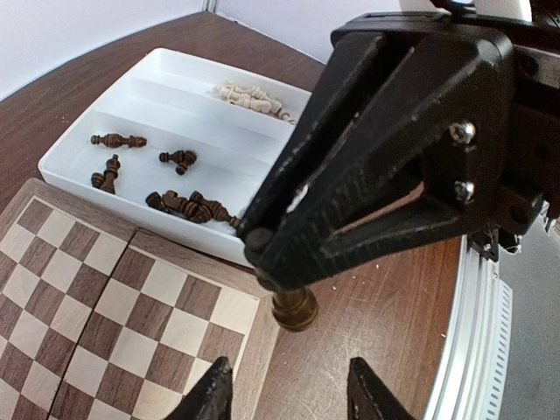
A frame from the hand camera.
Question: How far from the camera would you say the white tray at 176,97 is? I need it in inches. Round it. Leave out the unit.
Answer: 14

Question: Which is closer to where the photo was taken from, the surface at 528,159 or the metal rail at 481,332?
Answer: surface at 528,159

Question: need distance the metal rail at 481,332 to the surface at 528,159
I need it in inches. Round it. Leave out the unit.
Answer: 14

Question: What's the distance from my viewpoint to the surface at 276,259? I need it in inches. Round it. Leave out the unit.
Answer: 3

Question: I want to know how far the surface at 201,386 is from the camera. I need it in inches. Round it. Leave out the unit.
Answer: 3

